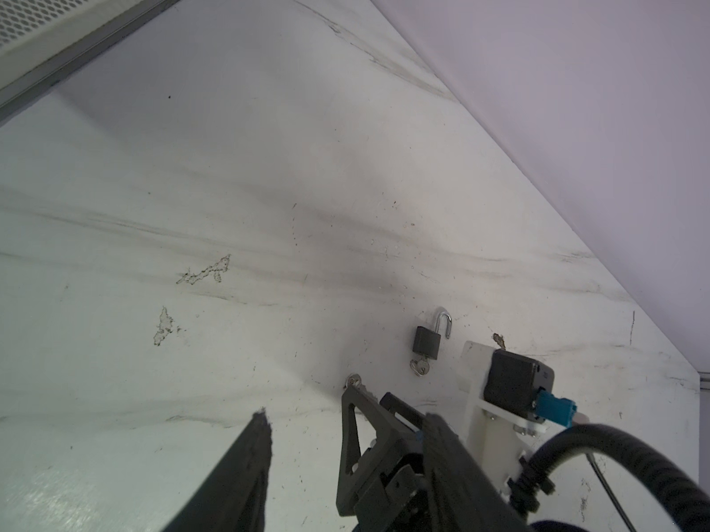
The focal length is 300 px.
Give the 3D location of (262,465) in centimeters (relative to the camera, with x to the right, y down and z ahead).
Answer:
(-2.5, 5.1, 8.3)

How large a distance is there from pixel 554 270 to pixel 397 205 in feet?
1.034

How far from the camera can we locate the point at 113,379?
0.741 feet

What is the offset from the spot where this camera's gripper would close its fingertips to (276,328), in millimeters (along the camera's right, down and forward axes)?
(-73, 6, 191)

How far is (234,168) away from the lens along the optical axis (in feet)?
0.964

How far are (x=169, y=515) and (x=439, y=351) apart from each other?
0.292 meters

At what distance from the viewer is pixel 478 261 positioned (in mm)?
425

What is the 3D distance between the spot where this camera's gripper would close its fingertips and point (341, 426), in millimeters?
225

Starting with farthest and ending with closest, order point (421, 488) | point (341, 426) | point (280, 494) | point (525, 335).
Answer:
point (525, 335) → point (341, 426) → point (280, 494) → point (421, 488)

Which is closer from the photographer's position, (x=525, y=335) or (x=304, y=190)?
(x=304, y=190)

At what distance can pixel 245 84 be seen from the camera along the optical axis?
0.314 m

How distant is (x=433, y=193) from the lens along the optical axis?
0.409 meters

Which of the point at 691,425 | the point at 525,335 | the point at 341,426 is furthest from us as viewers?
the point at 691,425

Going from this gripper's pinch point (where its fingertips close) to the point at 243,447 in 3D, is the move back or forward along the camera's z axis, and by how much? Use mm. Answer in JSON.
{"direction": "back", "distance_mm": 17}

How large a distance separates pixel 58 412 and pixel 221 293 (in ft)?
0.424

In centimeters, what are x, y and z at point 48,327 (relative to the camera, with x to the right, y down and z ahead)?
(-22.2, 4.2, 21.4)

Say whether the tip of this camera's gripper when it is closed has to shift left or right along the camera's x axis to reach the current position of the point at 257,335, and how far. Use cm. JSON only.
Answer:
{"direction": "left", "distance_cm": 8.8}

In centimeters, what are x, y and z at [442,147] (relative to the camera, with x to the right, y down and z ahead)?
(12.6, -16.0, 43.3)

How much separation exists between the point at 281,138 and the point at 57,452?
0.303m

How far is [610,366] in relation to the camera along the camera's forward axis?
0.527 meters

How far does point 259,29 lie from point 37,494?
1.406ft

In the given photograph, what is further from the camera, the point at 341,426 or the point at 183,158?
the point at 341,426

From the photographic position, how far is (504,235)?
46.1 centimetres

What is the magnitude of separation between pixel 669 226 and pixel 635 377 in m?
0.261

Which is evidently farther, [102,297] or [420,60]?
[420,60]

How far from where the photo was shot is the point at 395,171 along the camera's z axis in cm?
38.6

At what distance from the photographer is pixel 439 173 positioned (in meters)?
0.421
